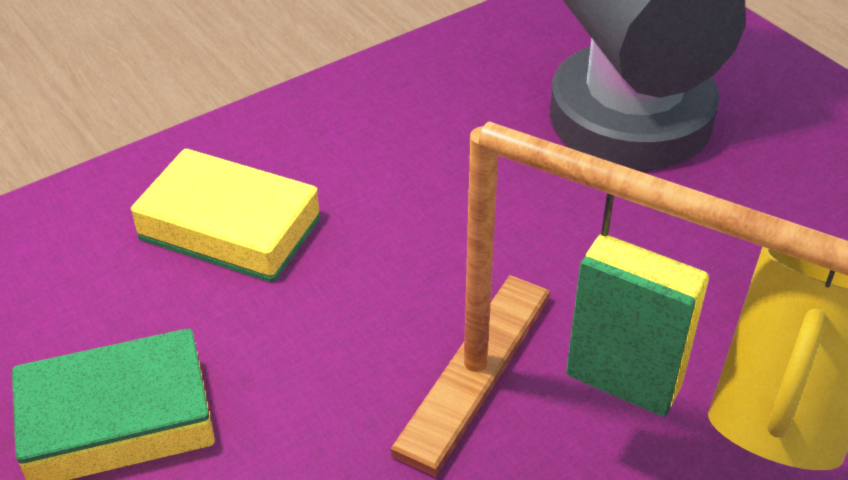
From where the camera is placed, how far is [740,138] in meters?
0.879

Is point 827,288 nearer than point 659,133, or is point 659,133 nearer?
point 827,288

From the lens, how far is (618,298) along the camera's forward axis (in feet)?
1.867

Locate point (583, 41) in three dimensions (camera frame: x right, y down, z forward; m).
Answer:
(0.137, -0.171, 0.973)

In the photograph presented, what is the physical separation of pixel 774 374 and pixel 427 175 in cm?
36.3

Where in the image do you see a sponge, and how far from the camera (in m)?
(634,323), 0.575 m

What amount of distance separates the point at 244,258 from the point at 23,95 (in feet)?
5.475

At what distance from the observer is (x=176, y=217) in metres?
0.773

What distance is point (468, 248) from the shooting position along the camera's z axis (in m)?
0.631

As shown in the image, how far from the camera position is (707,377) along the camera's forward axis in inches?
28.01

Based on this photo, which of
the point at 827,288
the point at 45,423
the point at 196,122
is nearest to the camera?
the point at 827,288

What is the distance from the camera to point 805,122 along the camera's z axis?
893mm

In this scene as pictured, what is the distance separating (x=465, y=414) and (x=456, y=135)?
0.278 m

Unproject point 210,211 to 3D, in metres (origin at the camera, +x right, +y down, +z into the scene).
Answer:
(-0.147, -0.020, 0.777)

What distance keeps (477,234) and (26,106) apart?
1828mm

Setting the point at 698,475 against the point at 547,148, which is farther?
the point at 698,475

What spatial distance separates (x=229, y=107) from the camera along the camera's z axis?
35.85 inches

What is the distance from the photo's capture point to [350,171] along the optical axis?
0.854m
